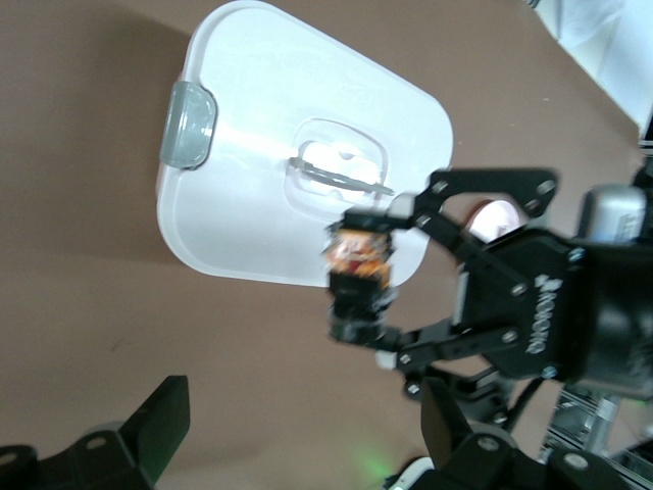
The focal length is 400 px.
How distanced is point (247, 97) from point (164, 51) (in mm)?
166

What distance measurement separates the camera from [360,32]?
556mm

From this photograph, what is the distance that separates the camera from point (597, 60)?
36.81 inches

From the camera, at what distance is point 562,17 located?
814 mm

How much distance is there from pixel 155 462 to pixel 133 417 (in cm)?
1.8

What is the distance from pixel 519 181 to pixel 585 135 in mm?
997

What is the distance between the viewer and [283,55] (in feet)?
1.117

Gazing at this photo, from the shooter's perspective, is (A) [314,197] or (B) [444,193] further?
(A) [314,197]

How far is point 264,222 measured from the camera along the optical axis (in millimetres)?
370

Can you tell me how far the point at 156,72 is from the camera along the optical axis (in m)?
0.424

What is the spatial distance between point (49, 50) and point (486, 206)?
2.384 feet

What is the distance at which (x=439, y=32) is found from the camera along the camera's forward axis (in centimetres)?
63.8

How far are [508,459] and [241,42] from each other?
332mm

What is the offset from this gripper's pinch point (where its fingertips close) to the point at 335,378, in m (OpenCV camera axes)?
(0.020, 0.160, 0.518)

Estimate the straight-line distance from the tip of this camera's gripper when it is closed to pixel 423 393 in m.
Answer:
0.050

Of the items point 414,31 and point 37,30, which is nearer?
point 37,30

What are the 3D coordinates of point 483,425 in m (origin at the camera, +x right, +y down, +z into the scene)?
(0.055, 0.063, 0.140)

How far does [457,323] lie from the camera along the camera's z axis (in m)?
0.204

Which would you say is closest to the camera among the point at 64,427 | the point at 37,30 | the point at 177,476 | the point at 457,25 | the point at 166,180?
the point at 166,180

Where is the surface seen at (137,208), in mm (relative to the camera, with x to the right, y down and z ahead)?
(-217, -46, 445)

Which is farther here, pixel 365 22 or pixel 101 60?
pixel 365 22

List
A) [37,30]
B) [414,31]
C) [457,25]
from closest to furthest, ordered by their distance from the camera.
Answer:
[37,30] → [414,31] → [457,25]

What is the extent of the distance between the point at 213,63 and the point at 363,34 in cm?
32.7

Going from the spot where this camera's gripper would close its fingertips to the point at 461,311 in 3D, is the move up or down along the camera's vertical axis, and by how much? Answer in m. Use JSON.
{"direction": "up", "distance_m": 0.030}

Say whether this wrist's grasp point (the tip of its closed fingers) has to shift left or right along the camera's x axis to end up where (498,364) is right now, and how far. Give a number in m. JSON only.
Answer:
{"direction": "right", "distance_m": 0.095}

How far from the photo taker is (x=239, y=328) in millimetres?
554

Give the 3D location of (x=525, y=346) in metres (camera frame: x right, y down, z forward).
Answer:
(0.095, 0.047, 0.191)
